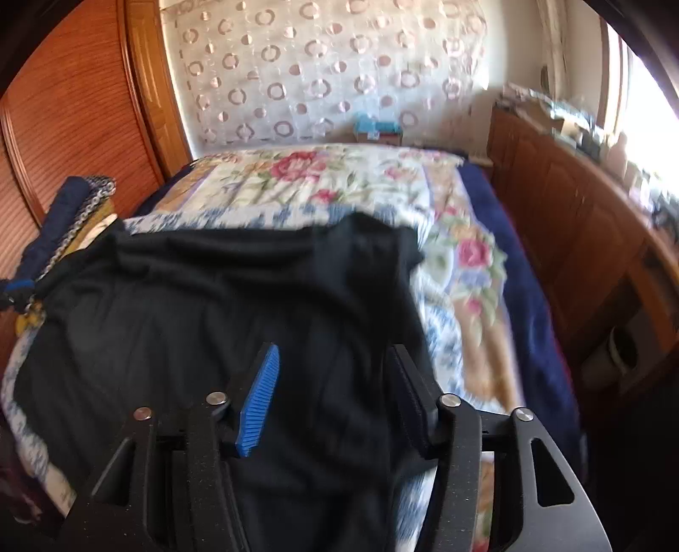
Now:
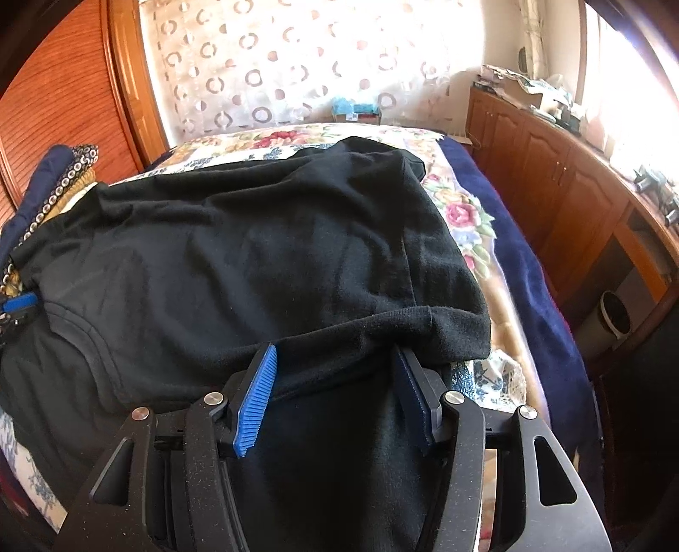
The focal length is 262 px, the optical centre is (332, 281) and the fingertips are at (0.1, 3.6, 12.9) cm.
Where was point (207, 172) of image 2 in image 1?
[216, 239]
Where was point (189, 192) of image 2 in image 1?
[198, 256]
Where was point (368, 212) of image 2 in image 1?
[362, 315]
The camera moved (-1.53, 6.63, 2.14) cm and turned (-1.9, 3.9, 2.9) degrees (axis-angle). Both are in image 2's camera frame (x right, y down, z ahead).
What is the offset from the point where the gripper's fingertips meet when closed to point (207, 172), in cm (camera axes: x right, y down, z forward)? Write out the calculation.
Match in image 1: (216, 239)
Lens distortion: too large to triangulate
Depth by eye ≈ 21.8 cm
Right of the camera ≈ -12.2 cm
Down from the camera ≈ -10.7 cm
Offset = (right, down, depth) − fingertips = (-12.2, -10.7, 21.8) − (0.1, 3.6, 12.9) = (-12.3, -14.3, 8.9) cm
Between the fingers? no
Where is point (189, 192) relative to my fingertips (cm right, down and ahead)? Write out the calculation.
Match in image 1: (198, 256)
Lens distortion: too large to triangulate
Depth by eye ≈ 22.2 cm
Right of the camera ≈ -14.3 cm
Down from the camera ≈ -8.9 cm
Offset = (right, down, depth) − fingertips = (-14.3, -8.9, 22.2) − (0.1, 3.6, 12.9) = (-14.4, -12.5, 9.3) cm
Between the fingers? no
